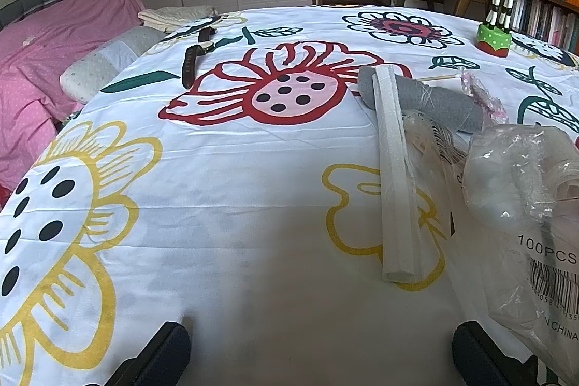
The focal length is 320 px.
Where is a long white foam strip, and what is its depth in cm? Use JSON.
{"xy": [399, 200], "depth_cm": 14.8}
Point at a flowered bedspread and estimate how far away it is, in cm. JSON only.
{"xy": [223, 202], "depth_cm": 15.3}
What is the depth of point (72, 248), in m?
0.135
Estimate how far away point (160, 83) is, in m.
0.252
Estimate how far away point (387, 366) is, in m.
0.105
